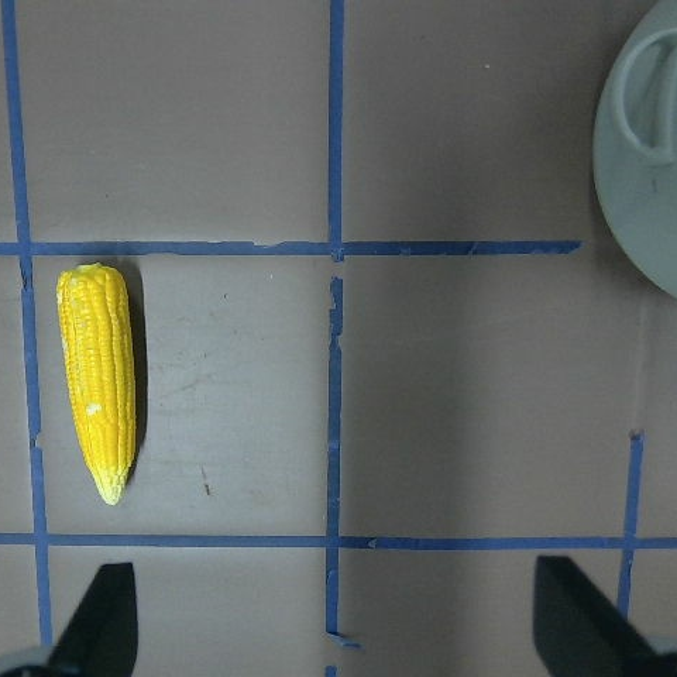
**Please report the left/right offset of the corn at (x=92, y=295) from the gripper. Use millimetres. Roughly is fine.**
146 mm to the left

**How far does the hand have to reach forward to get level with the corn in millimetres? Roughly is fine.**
313 mm

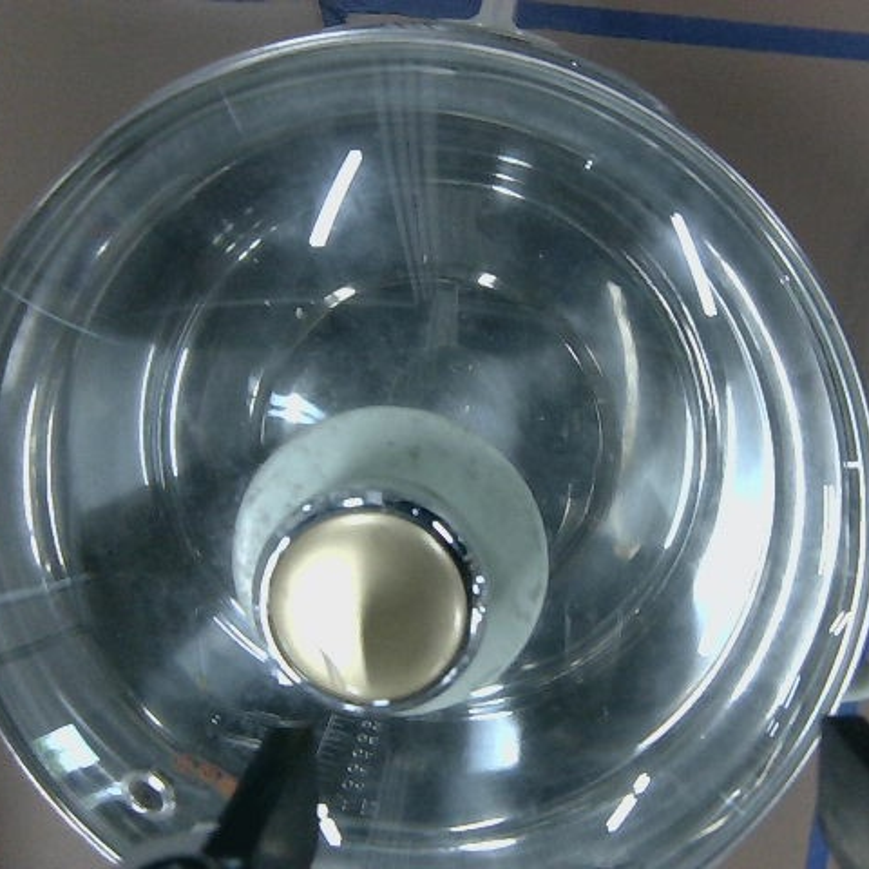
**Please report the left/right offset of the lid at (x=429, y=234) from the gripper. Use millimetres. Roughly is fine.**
36 mm to the left

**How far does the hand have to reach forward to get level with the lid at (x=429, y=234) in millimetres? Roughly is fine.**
130 mm

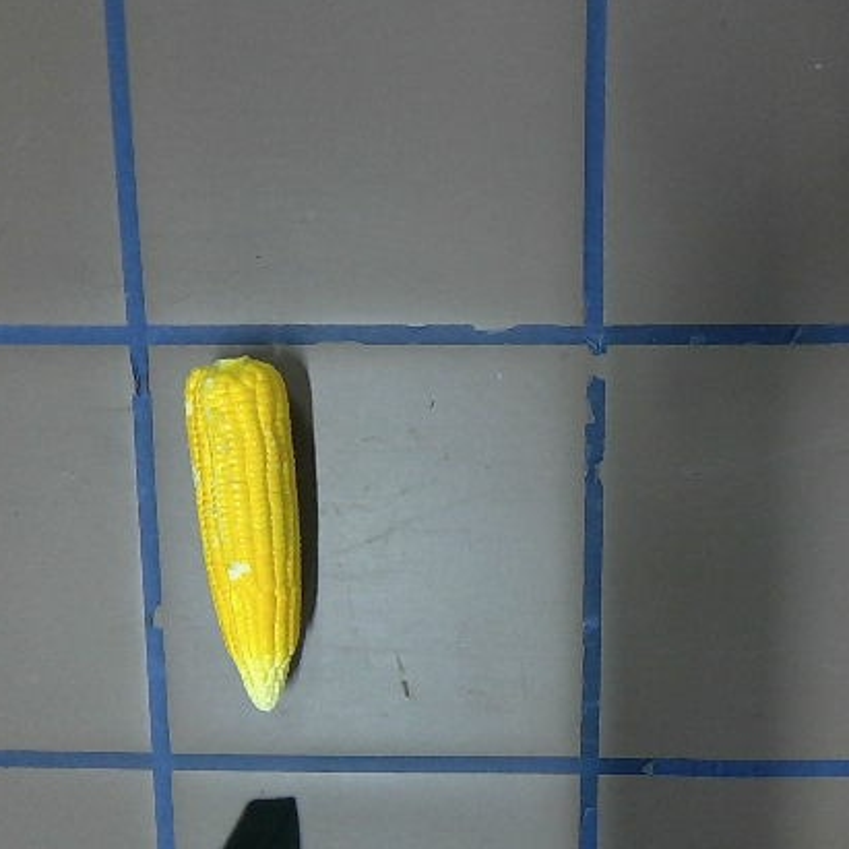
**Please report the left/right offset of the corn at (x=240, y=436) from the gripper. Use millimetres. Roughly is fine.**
144 mm to the left

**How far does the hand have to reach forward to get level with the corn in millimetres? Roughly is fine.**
312 mm

